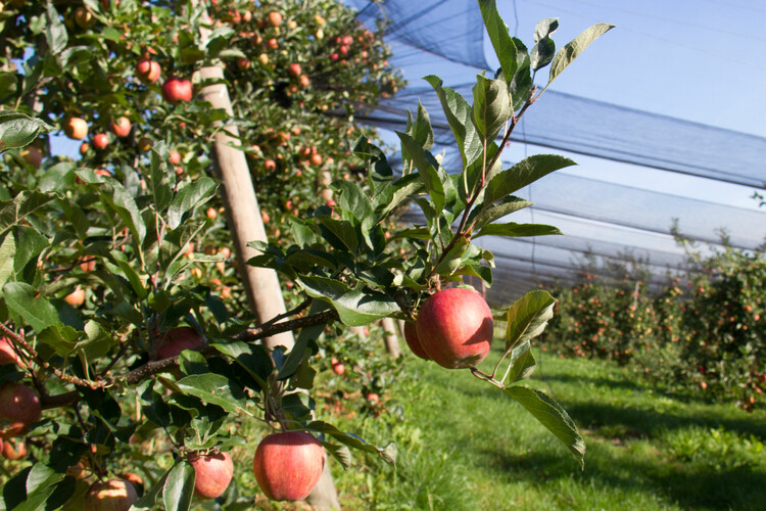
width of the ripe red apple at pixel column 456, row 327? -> About 3.0 inches
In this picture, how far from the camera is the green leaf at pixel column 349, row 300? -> About 25.0 inches
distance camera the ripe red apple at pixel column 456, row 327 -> About 25.5 inches
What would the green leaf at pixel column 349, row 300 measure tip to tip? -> About 3.7 inches
